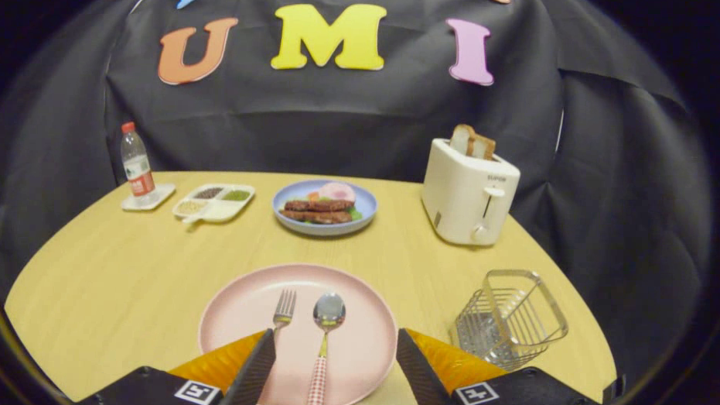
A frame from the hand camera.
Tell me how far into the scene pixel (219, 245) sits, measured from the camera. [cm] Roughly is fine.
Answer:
35
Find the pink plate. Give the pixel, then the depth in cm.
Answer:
(246, 312), 23 cm
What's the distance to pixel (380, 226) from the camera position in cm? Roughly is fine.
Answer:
46
